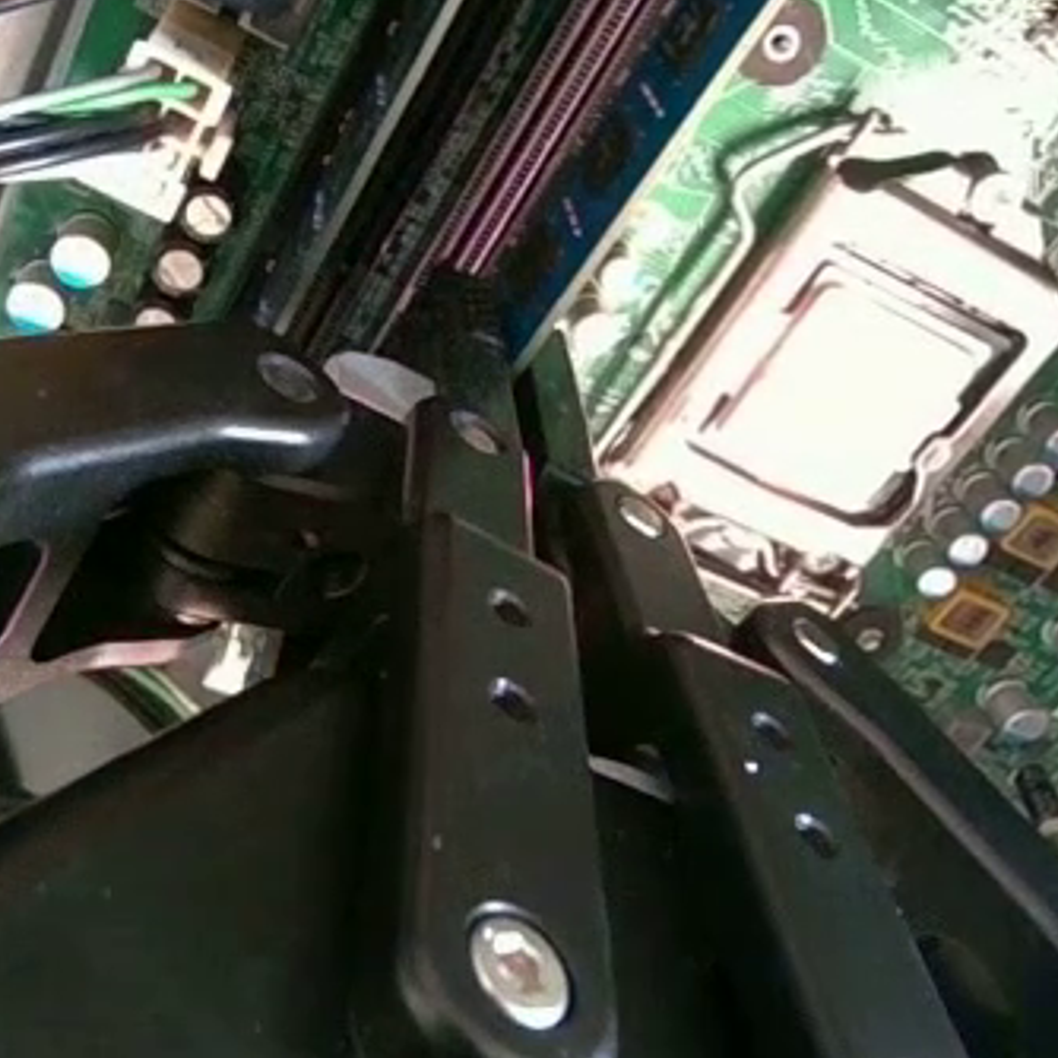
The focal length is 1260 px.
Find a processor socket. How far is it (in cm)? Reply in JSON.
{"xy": [844, 378], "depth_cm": 18.1}
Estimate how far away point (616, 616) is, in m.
0.115
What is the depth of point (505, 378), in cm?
14.4
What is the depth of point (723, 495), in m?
0.192
